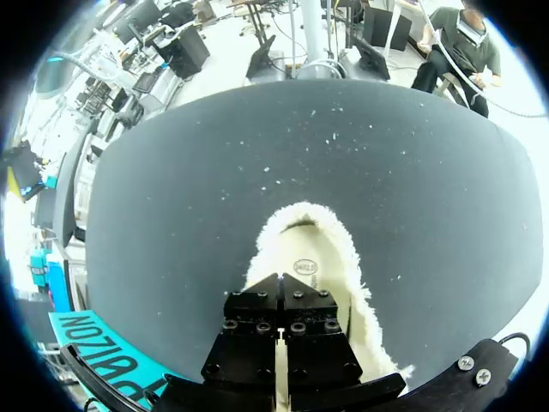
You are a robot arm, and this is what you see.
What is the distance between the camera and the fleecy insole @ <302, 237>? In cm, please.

About 12.2 centimeters.

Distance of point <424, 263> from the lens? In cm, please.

About 12.7 centimeters.

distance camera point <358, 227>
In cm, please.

About 14.6 centimeters.

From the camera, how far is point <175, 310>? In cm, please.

About 16.2 centimeters.

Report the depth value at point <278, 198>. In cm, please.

About 16.2 centimeters.

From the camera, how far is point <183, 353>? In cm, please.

About 15.1 centimeters.

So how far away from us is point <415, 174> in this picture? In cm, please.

About 14.2 centimeters.

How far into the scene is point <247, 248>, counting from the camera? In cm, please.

About 15.9 centimeters.

